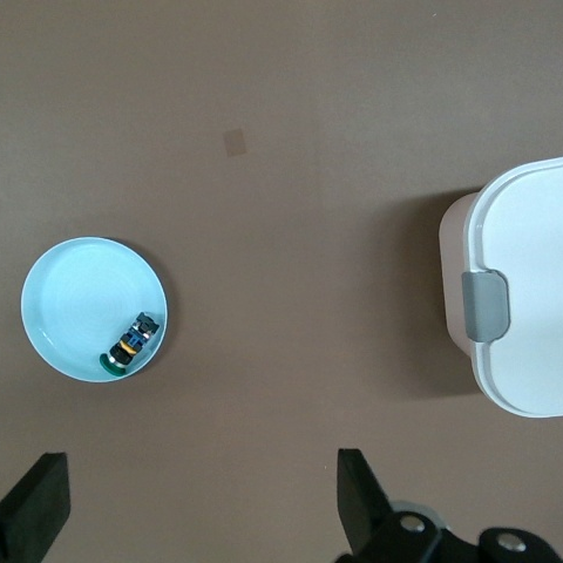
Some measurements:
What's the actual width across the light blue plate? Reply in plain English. Around 18.6 cm across.
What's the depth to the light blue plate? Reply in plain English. Close to 58.0 cm.
